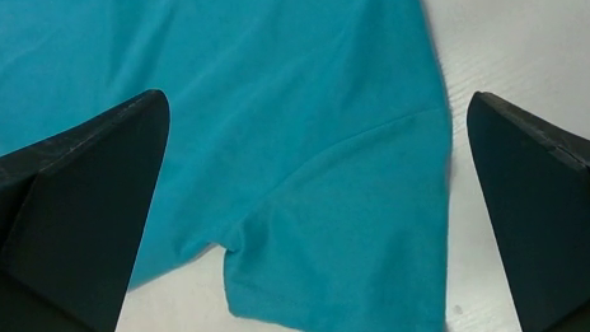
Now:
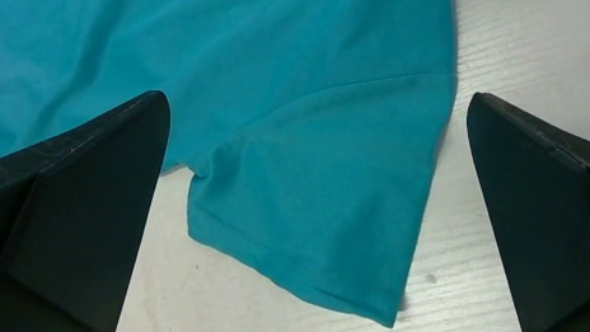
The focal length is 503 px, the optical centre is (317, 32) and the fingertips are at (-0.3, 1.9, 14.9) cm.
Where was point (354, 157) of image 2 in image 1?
[373, 201]
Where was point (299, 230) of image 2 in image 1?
[336, 281]
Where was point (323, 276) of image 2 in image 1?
[367, 320]
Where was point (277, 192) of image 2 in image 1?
[309, 250]
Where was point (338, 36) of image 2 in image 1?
[339, 93]
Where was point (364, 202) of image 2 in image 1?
[391, 241]
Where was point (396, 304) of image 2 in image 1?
out of view
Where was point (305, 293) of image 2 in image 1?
out of view
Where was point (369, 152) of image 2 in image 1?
[386, 193]
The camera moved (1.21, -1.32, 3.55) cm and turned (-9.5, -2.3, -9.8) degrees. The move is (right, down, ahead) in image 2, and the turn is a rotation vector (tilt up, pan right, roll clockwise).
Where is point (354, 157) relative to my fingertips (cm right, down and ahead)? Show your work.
Same point in image 1: (373, 201)
Lens distortion: small
Without the rotation = (373, 201) rotated by (9.5, 2.3, 9.8) degrees = (369, 122)
Parallax in y = 122 - 157 = -35 px
Pixels from centre = 122 - 32 = 90 px
Depth = (focal length × move down - pixels from centre × move ahead) / parallax = (503 × (-1.32) - 90 × 3.55) / (-35) = (-663.96 - 319.5) / (-35) = -983.46 / (-35) = 28.1 cm
Right of the camera = (x - centre x) × depth / focal length = (354 - 317) × 28.1 / 503 = 2.1 cm
Down from the camera = (y - centre y) × depth / focal length = (157 - 32) × 28.1 / 503 = 7.0 cm
Offset = (right, down, depth) - fingertips = (2.1, 7.0, 28.1) - (-0.3, 1.9, 14.9) = (2.4, 5.1, 13.2) cm
Between the fingers? no
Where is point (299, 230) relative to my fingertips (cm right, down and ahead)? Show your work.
Same point in image 1: (336, 281)
Lens distortion: small
Without the rotation = (336, 281) rotated by (9.5, 2.3, 9.8) degrees = (321, 186)
Parallax in y = 186 - 230 = -44 px
Pixels from centre = 186 - 32 = 154 px
Depth = (focal length × move down - pixels from centre × move ahead) / parallax = (503 × (-1.32) - 154 × 3.55) / (-44) = (-663.96 - 546.7) / (-44) = -1210.66 / (-44) = 27.5 cm
Right of the camera = (x - centre x) × depth / focal length = (299 - 317) × 27.5 / 503 = -1.0 cm
Down from the camera = (y - centre y) × depth / focal length = (230 - 32) × 27.5 / 503 = 10.8 cm
Offset = (right, down, depth) - fingertips = (-1.0, 10.8, 27.5) - (-0.3, 1.9, 14.9) = (-0.7, 8.9, 12.6) cm
Between the fingers? no
